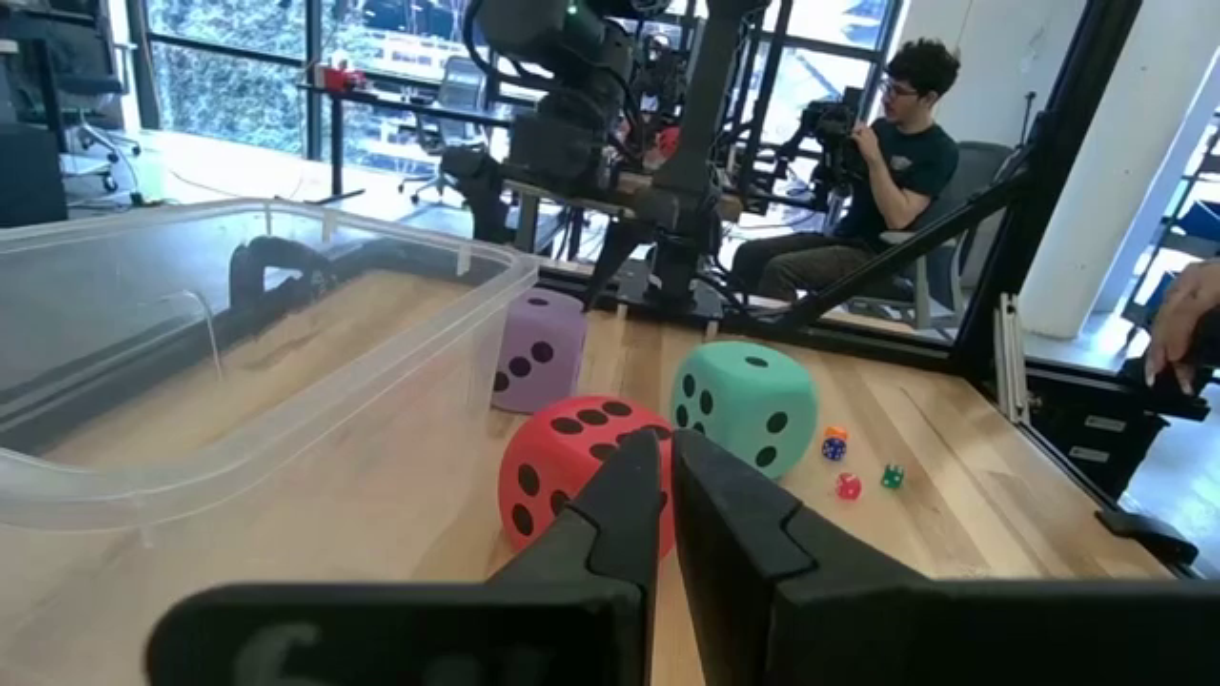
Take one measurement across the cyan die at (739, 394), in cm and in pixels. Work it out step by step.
Actual size ≈ 10.6 cm
Endpoints: (682, 363), (812, 435)
Size in the image = √((812 − 682)² + (435 − 363)²) = 149 px
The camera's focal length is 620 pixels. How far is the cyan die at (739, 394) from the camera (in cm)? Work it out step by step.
Depth = focal length × actual size ÷ size in the image = 620 × 10.6 ÷ 149 = 44.1 cm
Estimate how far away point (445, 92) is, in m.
4.12
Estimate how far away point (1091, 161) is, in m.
3.64
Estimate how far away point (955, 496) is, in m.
0.48
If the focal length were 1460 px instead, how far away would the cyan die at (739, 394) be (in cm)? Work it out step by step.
Depth = focal length × actual size ÷ size in the image = 1460 × 10.6 ÷ 149 = 103.9 cm
